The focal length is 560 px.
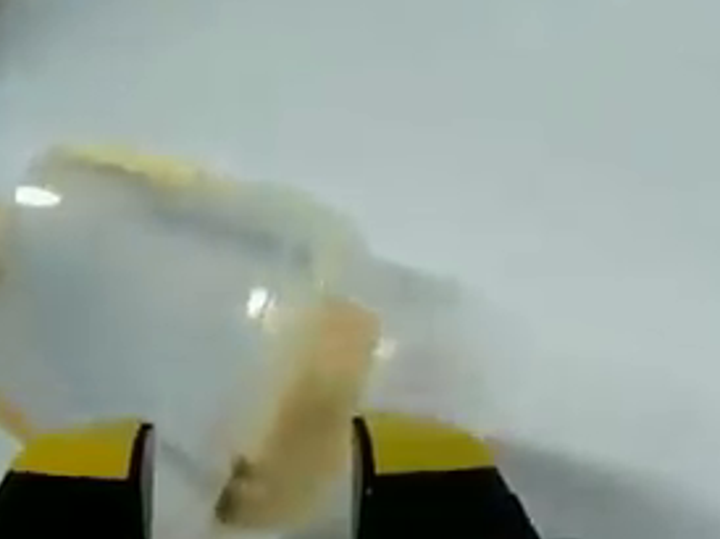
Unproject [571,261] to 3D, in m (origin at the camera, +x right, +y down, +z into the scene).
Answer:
(0.074, 0.000, 0.184)

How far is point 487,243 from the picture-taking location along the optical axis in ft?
0.656

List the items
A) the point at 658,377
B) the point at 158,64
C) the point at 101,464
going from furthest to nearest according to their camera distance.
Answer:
the point at 158,64, the point at 658,377, the point at 101,464

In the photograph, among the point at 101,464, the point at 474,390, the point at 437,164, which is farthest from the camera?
the point at 437,164

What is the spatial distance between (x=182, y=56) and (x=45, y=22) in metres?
0.260

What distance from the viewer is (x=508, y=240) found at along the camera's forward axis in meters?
0.196

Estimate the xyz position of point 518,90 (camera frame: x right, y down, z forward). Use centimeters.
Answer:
(6.6, -6.8, 20.9)

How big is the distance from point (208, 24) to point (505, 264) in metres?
0.238

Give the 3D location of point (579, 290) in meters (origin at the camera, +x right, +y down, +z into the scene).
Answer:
(0.075, 0.010, 0.180)

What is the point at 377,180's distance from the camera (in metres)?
0.227

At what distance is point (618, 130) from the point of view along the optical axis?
0.612ft

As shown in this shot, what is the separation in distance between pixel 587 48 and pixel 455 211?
0.085 meters

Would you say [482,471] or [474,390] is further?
[474,390]

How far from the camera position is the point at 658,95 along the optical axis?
0.596 feet

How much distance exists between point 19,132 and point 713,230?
0.474 meters

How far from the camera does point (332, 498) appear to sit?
0.196 metres

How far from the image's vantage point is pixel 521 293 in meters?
0.189

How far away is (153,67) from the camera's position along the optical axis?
1.065 ft

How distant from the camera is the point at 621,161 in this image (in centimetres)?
18.4

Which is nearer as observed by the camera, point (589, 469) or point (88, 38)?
point (589, 469)

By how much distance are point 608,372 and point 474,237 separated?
70mm

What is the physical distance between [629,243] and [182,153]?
0.738 feet
